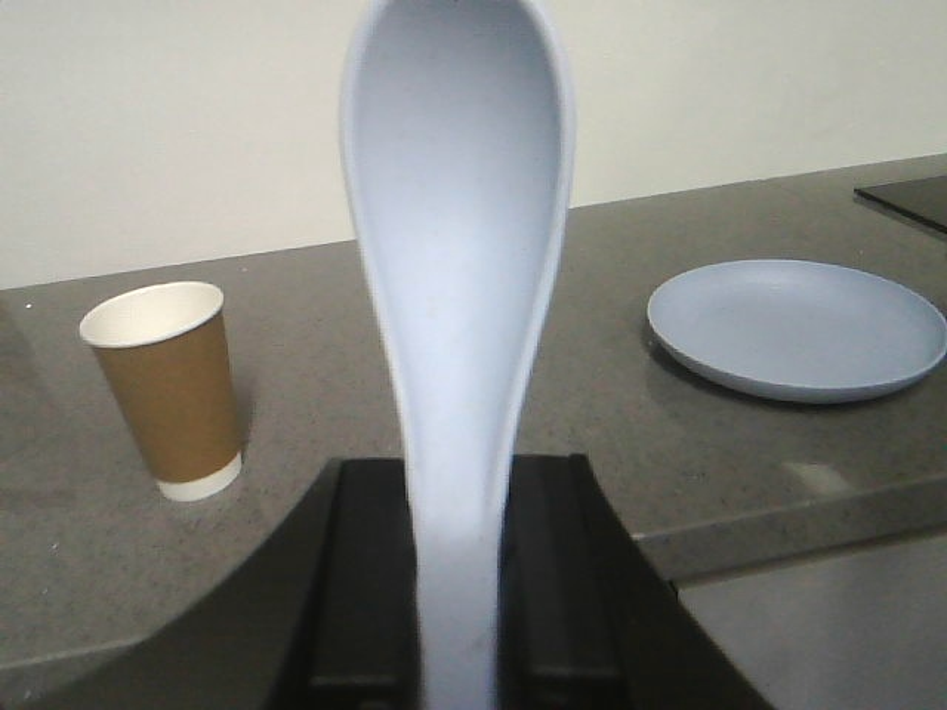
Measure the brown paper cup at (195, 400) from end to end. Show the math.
Physical size ≈ 14.6 cm
Opposite edges: (139, 289), (235, 478)
Size in the image = √((235 − 139)² + (478 − 289)²) = 212 px
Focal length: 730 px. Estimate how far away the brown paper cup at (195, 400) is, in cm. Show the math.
Distance = focal length × physical size / size in the image = 730 × 14.6 / 212 = 50.3 cm
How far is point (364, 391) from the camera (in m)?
0.61
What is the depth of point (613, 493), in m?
0.47
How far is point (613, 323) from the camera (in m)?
0.68
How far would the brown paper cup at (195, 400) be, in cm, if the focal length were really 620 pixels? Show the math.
Distance = focal length × physical size / size in the image = 620 × 14.6 / 212 = 42.7 cm
